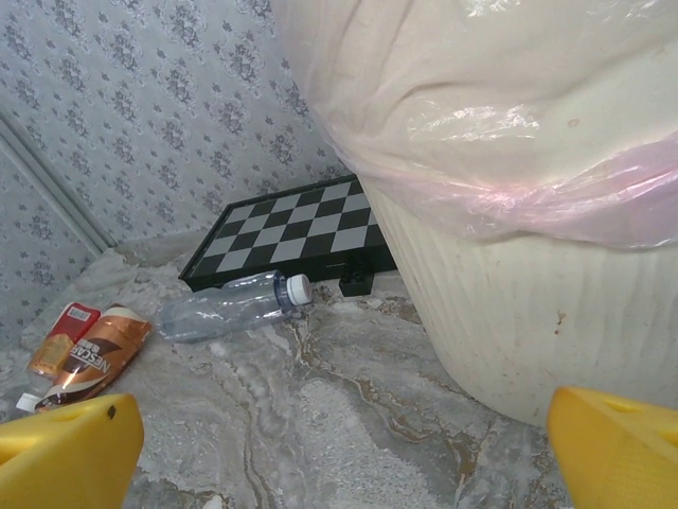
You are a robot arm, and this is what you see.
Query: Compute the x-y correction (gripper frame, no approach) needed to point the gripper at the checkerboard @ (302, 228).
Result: The gripper should go 4.8cm left and 12.5cm down.
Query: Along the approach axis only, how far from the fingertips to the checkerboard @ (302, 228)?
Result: Looks like 42.8cm.
